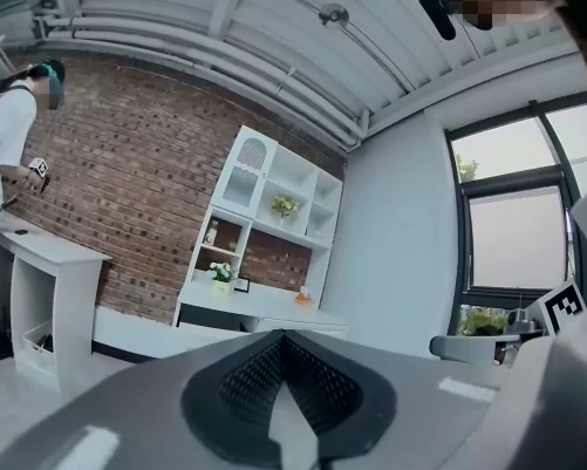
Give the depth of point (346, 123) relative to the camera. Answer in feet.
5.3
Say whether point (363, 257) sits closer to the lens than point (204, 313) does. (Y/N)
N
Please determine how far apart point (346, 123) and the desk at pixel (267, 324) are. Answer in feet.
6.2
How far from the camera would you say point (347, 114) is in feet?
6.3
